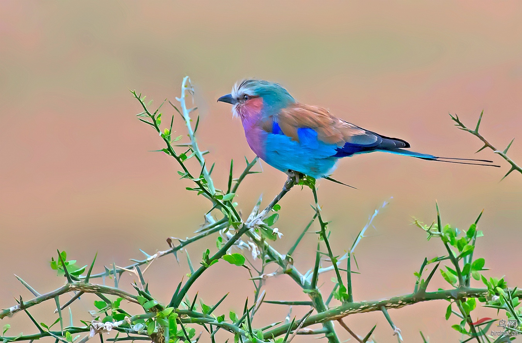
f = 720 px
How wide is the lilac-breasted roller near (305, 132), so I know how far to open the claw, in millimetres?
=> Approx. 83 mm
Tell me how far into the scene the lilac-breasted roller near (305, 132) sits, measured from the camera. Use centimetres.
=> Approx. 89.9 cm
